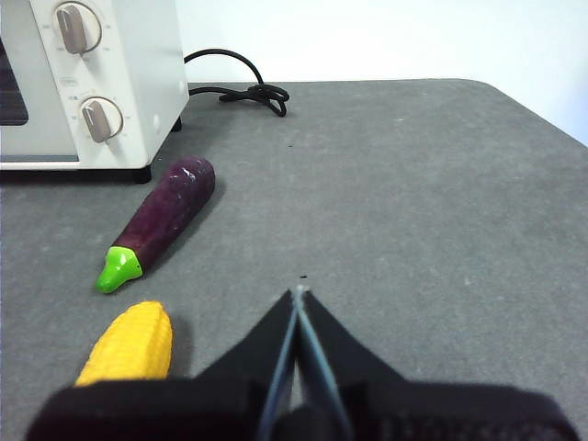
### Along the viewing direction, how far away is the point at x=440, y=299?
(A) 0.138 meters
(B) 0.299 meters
(B) 0.299 meters

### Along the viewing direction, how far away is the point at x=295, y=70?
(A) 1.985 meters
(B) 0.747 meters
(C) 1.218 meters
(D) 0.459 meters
(B) 0.747 meters

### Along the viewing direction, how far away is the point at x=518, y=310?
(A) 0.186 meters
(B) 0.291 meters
(B) 0.291 meters

